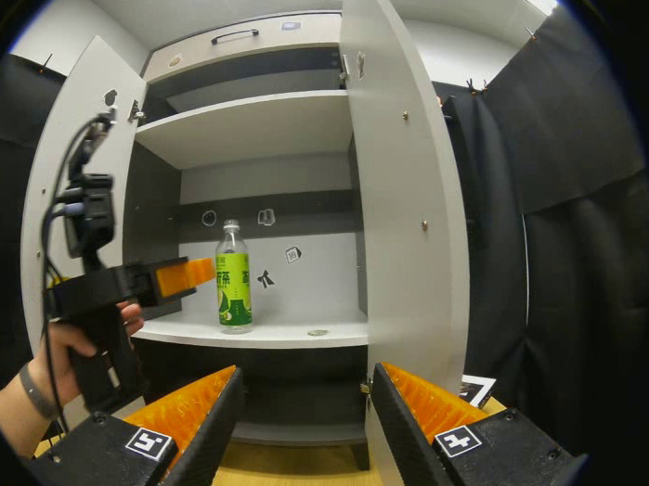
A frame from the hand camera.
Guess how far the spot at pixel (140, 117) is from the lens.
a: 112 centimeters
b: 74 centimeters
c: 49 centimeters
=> c: 49 centimeters
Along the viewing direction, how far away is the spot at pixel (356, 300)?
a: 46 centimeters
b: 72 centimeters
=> b: 72 centimeters
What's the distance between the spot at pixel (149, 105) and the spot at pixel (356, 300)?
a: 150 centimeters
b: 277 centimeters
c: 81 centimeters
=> c: 81 centimeters
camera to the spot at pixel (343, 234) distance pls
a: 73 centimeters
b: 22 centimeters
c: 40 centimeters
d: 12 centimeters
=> a: 73 centimeters
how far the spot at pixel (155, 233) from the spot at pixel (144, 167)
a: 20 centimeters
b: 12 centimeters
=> a: 20 centimeters
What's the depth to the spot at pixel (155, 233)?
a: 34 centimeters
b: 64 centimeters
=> b: 64 centimeters
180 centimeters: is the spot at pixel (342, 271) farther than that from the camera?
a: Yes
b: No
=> b: No
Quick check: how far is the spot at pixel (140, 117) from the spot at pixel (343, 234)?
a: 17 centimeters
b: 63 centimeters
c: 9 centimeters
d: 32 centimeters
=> b: 63 centimeters
